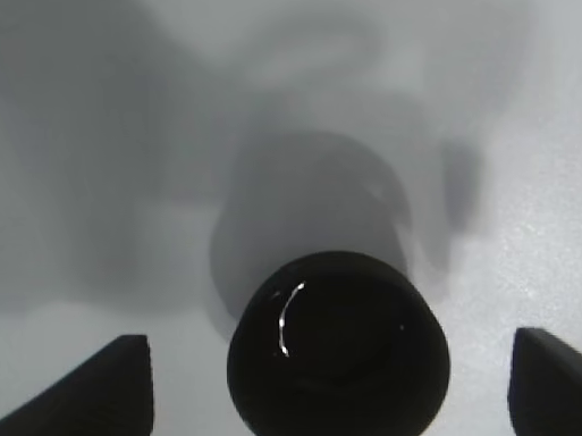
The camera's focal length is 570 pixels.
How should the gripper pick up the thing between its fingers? Centre it, then close gently on its sides.
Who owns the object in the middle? I can't tell from a photo.
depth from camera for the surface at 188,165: Approx. 148 mm
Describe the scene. A dark, rounded, glossy object sits at the bottom centre on a pale grey surface. Dark gripper fingers show at the lower left and right corners. Soft shadows or reflections spread over the surface behind the object.
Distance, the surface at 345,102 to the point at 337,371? Approx. 70 mm
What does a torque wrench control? How tightly a bolt is turned.
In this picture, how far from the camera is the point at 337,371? Approx. 149 mm
